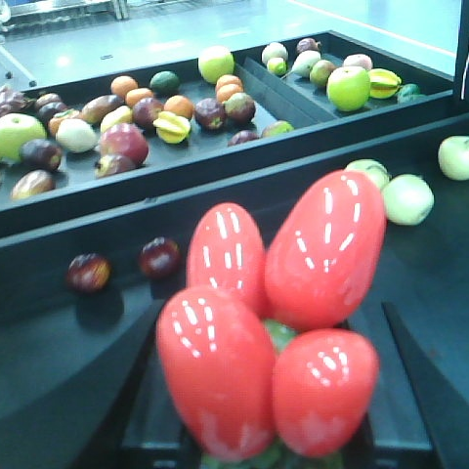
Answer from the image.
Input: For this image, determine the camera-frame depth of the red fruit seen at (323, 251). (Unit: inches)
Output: The red fruit seen at (323, 251) sits about 4.3 in away.
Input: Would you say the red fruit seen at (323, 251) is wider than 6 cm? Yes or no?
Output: No
